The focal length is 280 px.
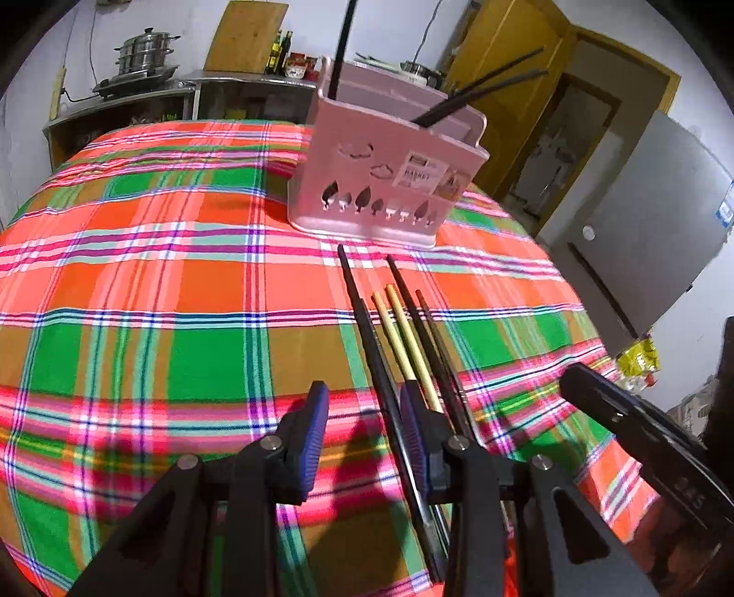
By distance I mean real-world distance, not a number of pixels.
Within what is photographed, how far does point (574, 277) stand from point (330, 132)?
110.1 centimetres

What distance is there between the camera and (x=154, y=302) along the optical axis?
135 mm

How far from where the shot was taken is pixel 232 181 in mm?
226

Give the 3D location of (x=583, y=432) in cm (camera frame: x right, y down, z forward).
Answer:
(19.3, 10.2, 17.4)

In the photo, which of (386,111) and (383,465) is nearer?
(383,465)

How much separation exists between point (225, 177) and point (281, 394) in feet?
0.711

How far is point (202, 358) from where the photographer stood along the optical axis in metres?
0.130

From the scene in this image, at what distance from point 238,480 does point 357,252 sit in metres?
0.191

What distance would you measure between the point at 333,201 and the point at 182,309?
0.453 ft

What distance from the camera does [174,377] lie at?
118 mm

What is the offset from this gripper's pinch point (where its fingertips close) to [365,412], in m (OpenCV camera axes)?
(0.002, 0.016, 0.013)

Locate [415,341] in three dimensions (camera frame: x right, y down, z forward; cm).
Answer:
(3.4, 1.7, 17.6)

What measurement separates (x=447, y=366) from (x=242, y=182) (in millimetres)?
238

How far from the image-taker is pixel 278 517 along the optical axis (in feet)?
0.319

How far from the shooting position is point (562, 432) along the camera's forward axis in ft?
0.550

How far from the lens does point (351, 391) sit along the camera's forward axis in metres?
0.148

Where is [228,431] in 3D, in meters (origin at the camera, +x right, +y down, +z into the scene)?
(-0.063, 0.054, 0.114)

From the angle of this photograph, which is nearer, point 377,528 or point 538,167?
point 377,528

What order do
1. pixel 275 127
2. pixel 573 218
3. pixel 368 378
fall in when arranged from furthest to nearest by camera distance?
pixel 573 218 → pixel 275 127 → pixel 368 378

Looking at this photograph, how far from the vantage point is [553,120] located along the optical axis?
85.57 inches

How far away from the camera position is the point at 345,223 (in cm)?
22.9

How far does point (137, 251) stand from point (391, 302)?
18.9 cm

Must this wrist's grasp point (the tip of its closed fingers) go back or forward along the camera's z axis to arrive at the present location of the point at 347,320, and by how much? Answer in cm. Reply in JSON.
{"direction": "forward", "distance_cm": 4.6}

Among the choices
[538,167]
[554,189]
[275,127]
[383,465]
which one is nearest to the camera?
[383,465]

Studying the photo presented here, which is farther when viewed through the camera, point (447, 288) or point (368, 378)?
point (447, 288)

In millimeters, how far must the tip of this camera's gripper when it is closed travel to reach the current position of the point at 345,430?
24

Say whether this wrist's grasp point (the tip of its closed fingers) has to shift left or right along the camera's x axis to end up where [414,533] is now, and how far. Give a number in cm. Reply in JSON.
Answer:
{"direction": "right", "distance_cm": 2.6}
